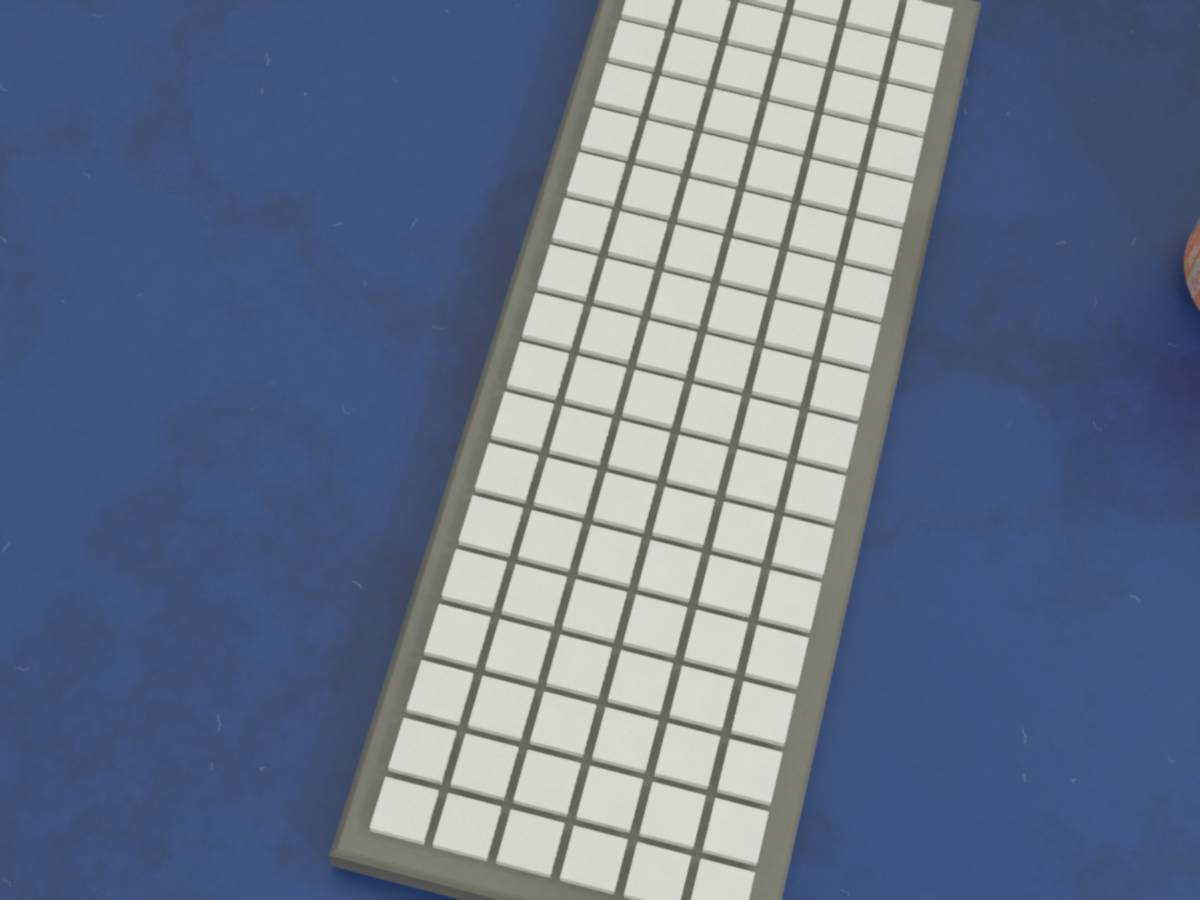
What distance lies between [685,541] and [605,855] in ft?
0.342

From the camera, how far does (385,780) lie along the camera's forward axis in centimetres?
70.0

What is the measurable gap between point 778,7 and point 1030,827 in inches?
11.80

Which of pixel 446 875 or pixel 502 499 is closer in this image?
pixel 446 875

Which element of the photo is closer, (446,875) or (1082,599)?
(446,875)

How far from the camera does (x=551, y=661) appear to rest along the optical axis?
0.723 metres

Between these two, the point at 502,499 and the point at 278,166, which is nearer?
the point at 502,499

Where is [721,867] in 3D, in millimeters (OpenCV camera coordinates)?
(35, 121, 693)

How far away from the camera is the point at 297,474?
2.502 ft

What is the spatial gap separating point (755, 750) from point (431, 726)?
0.096 m

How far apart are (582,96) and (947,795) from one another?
0.268 metres

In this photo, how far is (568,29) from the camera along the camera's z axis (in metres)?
0.848

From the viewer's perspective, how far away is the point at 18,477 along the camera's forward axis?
75.7 centimetres

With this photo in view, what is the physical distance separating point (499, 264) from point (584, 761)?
0.182 meters

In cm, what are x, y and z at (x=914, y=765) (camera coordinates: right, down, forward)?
(9.6, 9.6, 72.9)

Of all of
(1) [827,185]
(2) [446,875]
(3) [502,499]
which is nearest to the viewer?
(2) [446,875]

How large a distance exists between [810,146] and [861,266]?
50 mm

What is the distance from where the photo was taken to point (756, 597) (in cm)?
73.6

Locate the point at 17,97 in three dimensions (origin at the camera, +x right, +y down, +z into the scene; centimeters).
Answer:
(-20.0, -12.1, 82.2)

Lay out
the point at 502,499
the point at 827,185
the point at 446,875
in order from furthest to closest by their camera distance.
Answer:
the point at 827,185 → the point at 502,499 → the point at 446,875

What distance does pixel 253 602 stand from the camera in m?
0.742

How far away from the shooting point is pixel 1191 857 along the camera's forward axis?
720 millimetres

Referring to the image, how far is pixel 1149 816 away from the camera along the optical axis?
28.56 inches
